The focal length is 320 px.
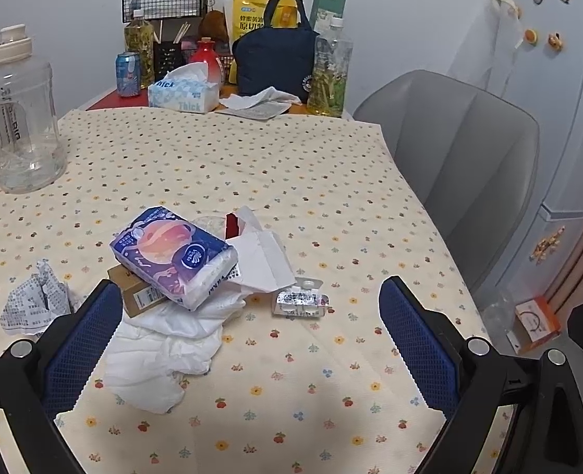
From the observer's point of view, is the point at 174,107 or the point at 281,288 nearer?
the point at 281,288

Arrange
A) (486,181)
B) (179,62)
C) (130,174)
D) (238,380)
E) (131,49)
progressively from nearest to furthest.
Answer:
1. (238,380)
2. (130,174)
3. (486,181)
4. (131,49)
5. (179,62)

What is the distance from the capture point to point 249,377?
0.715 ft

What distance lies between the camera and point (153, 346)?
210 mm

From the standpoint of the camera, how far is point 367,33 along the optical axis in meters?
0.949

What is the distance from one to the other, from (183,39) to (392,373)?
38.22 inches

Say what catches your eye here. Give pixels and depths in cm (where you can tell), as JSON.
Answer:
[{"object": "floral tablecloth", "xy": [302, 191], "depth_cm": 42.6}, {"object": "crumpled white tissue", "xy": [167, 353], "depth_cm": 20.1}, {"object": "empty blister pack", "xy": [301, 302], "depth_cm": 24.8}, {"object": "clear water jug", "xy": [18, 113]}, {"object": "crumpled printed receipt", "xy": [36, 301], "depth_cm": 17.0}, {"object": "purple tissue pack", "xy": [174, 257], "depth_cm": 20.0}]

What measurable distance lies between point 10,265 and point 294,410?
300 millimetres

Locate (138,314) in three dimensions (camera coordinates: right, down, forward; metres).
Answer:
(-0.109, 0.060, 0.213)

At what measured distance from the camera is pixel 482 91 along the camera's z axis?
0.602 metres

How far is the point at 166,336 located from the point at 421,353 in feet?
0.607

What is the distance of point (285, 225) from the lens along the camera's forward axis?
0.363 meters

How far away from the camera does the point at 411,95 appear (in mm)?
691

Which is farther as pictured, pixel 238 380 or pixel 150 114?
pixel 150 114

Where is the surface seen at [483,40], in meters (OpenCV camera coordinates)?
(0.808, -0.732, 0.938)

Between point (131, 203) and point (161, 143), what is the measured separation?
0.175 metres

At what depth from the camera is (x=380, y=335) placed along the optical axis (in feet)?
0.861

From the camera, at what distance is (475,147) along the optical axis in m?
0.595
